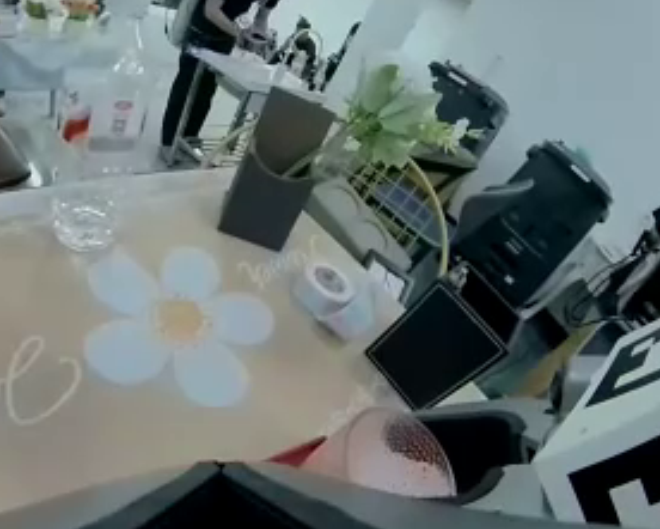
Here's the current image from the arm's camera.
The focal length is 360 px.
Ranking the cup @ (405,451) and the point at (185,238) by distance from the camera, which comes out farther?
point at (185,238)
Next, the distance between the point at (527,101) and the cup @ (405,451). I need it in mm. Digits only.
3020
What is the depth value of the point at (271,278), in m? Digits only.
0.385
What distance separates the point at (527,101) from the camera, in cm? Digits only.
253.9
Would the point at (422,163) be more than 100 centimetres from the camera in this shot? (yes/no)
yes
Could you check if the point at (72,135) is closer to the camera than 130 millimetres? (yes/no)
no
